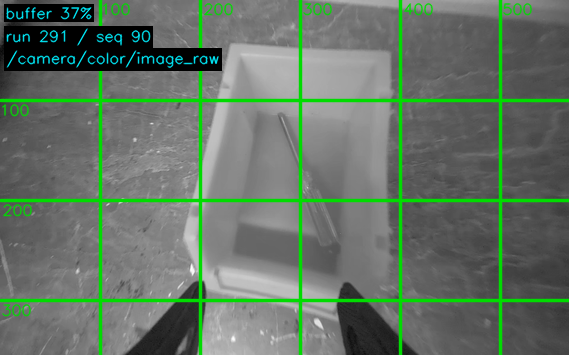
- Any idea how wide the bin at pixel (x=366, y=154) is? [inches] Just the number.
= 4.7
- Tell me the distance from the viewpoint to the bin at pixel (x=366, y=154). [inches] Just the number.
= 5.2
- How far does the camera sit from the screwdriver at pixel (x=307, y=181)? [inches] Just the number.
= 7.9
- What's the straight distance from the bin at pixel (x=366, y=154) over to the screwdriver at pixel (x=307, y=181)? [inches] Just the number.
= 3.0
